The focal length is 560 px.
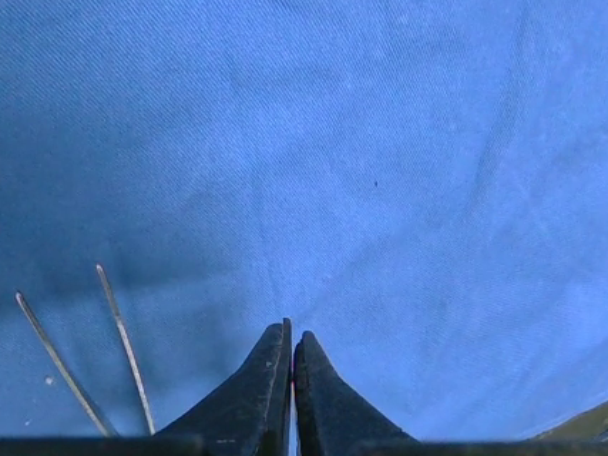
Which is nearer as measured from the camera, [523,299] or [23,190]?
[23,190]

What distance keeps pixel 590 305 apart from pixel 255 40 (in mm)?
218

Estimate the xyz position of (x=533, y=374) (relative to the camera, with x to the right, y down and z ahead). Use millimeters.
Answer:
(119, 75, 285)

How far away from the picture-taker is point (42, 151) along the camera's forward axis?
0.415ft

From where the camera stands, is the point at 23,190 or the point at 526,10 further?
the point at 526,10

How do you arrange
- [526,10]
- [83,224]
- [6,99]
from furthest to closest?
[526,10] → [83,224] → [6,99]

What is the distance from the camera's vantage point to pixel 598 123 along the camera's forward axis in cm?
19.9

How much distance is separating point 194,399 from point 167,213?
0.077 meters

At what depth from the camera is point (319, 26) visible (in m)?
0.138

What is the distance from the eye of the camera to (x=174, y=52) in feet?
0.418

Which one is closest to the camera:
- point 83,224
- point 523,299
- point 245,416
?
point 245,416

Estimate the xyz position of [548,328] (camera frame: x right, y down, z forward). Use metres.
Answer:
(0.117, 0.048, 0.265)

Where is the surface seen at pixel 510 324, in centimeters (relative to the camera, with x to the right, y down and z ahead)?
(9.3, 4.3, 24.9)

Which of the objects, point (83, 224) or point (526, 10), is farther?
point (526, 10)

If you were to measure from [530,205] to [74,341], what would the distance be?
0.164 metres

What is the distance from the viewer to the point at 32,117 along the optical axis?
0.400 feet

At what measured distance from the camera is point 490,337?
248mm

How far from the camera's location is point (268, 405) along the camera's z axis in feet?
0.283

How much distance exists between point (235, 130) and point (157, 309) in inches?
2.31

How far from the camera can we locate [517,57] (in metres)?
0.169

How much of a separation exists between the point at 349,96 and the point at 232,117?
0.107ft

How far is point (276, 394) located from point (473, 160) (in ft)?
0.394

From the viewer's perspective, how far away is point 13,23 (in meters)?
0.112
